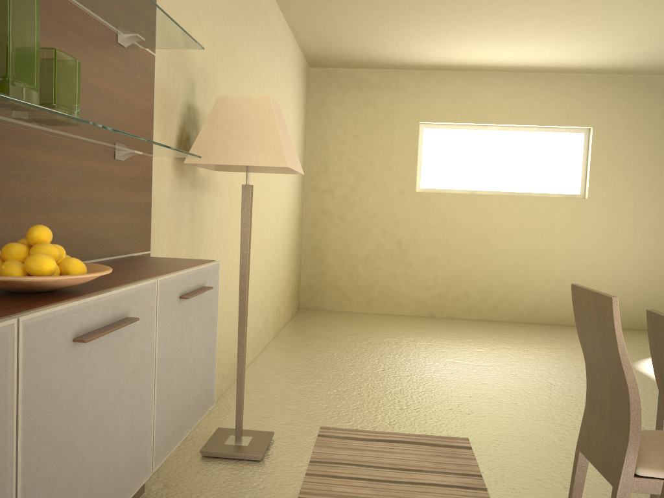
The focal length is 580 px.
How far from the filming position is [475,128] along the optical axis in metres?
7.00

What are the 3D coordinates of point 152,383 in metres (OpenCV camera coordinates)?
(-0.50, 0.38, 1.62)

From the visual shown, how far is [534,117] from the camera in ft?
22.4

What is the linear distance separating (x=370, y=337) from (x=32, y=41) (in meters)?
4.88

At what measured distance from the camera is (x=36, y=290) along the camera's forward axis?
4.00ft

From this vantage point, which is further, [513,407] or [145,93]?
[513,407]

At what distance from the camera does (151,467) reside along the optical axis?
1639 millimetres

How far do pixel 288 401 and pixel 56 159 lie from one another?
246cm

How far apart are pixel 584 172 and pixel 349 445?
5.22 m

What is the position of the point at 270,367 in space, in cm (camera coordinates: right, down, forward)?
(-48, 93, 452)

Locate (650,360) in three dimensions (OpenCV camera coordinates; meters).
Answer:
(2.97, 1.04, 5.36)

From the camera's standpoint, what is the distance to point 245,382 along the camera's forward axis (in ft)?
13.5

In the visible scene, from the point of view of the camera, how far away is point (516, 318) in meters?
7.00

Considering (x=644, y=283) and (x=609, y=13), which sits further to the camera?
(x=644, y=283)

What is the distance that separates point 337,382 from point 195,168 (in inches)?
78.0

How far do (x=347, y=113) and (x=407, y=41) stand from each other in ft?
4.70

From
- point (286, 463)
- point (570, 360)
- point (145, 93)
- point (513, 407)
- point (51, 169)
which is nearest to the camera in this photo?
point (51, 169)

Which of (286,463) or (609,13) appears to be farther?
(609,13)

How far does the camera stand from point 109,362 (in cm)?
135

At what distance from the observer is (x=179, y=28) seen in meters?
1.93

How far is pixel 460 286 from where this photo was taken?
7034 millimetres

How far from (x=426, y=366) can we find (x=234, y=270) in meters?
1.88

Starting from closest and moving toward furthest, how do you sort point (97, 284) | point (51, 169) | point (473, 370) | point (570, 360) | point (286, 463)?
point (97, 284) → point (51, 169) → point (286, 463) → point (473, 370) → point (570, 360)
